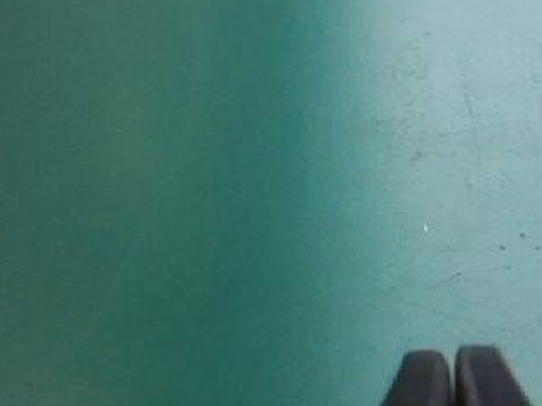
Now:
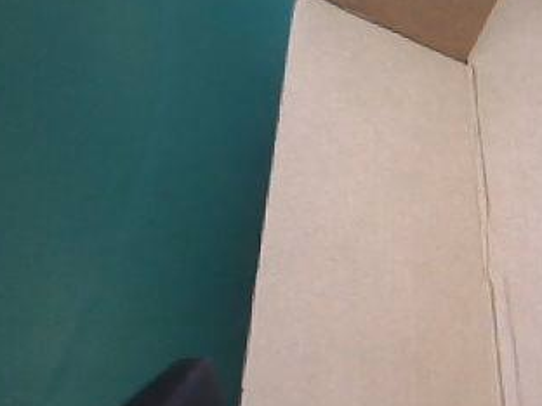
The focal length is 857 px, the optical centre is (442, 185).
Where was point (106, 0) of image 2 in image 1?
[145, 58]
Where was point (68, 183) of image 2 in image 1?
[94, 203]
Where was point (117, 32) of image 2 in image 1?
[152, 83]
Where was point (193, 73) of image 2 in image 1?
[220, 120]
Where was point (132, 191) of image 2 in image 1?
[155, 213]
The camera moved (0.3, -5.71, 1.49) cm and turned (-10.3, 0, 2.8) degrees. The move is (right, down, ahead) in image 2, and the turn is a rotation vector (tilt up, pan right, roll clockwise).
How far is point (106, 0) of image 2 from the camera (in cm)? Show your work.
Match in image 1: (145, 58)
Lens distortion: small
Without the rotation = (145, 58) rotated by (10.3, 0, -2.8) degrees = (122, -90)
Disparity in y = -90 - 0 = -90 px
Pixels from centre = -90 - 185 = -275 px
Depth = (focal length × move down - pixels from centre × move ahead) / disparity = (857 × (-5.71) - (-275) × 1.49) / (-90) = (-4893.47 - (-409.75)) / (-90) = -4483.72 / (-90) = 49.8 cm
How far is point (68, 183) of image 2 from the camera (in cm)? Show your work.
Match in image 1: (94, 203)
Lens distortion: small
Without the rotation = (94, 203) rotated by (10.3, 0, -2.8) degrees = (88, 65)
Disparity in y = 65 - 183 = -118 px
Pixels from centre = 65 - 185 = -120 px
Depth = (focal length × move down - pixels from centre × move ahead) / disparity = (857 × (-5.71) - (-120) × 1.49) / (-118) = (-4893.47 - (-178.8)) / (-118) = -4714.67 / (-118) = 40.0 cm
